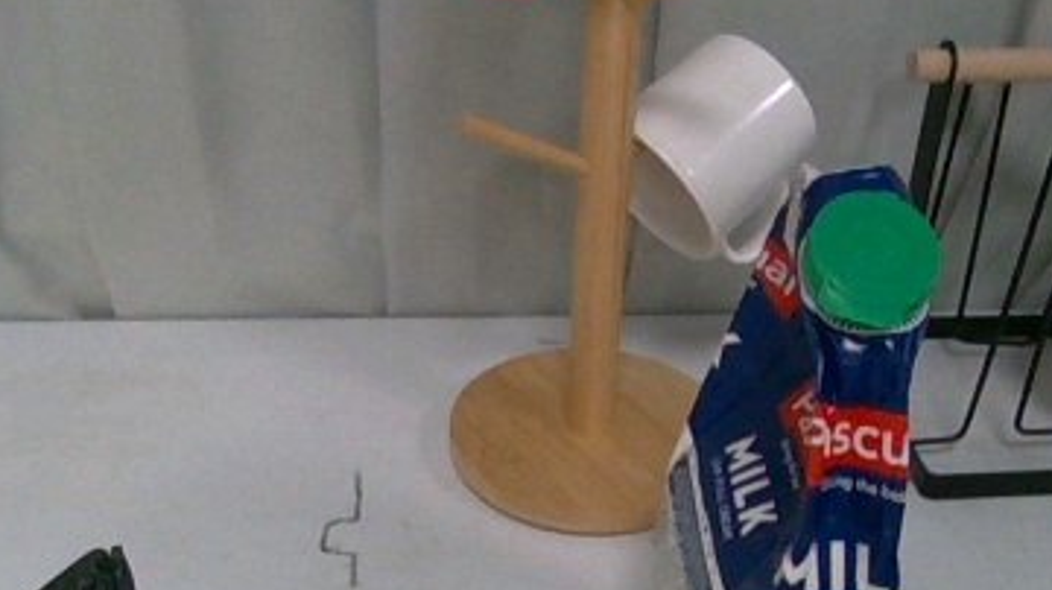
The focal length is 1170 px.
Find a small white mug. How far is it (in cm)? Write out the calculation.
Location: (723, 124)
Opposite edges: (667, 241), (762, 51)
Apparent size = sqrt((762 - 667)**2 + (241 - 51)**2) = 212 px
Real size ~ 8.5 cm
Depth = focal length * real size / apparent size = 1170 * 8.5 / 212 = 46.9 cm
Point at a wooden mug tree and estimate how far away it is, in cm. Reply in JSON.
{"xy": [565, 430], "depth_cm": 51.5}
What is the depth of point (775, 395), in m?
0.292
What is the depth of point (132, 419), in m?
0.550
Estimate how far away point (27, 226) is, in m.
0.575
